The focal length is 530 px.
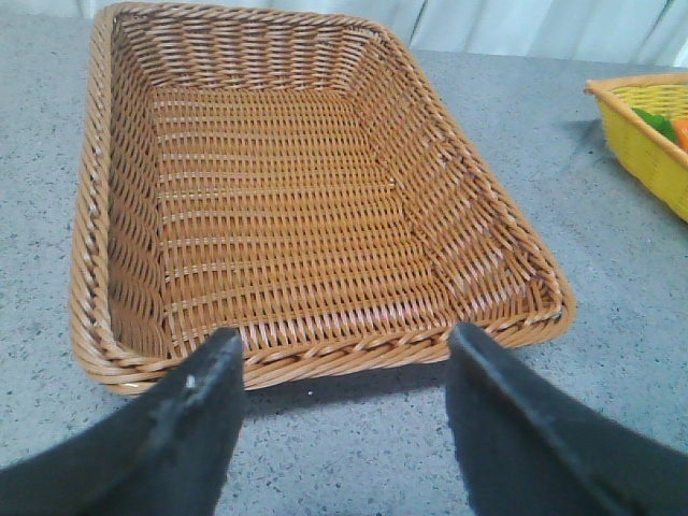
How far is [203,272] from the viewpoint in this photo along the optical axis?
0.311 metres

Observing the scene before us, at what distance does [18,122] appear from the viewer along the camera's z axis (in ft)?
1.271

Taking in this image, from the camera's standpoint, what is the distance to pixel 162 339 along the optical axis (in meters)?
0.267

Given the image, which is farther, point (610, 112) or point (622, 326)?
point (610, 112)

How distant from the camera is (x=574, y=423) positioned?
0.241ft

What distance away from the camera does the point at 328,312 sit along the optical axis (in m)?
0.309

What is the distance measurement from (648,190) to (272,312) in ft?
1.292

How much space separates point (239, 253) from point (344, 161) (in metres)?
0.131

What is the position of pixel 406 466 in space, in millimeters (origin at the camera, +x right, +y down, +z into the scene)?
(31, 115, 268)

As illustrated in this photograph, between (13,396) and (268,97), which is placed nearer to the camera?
(13,396)

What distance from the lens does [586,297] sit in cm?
38.4

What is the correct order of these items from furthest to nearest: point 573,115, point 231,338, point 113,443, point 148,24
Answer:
point 573,115
point 148,24
point 231,338
point 113,443

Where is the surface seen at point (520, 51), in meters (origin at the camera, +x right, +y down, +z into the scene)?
(0.221, -0.233, 0.670)

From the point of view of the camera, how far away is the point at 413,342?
0.241m

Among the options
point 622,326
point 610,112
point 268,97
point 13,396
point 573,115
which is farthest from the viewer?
point 573,115

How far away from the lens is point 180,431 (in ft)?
0.255

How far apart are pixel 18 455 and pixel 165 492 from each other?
21.1cm

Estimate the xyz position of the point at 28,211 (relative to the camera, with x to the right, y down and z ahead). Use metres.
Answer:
(-0.196, -0.016, 0.331)

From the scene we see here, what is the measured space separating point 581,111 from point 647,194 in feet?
0.467

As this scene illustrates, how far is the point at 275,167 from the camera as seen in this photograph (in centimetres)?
39.7

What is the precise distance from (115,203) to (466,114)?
1.238ft

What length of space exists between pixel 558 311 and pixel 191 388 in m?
0.230

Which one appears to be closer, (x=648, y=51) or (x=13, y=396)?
(x=13, y=396)
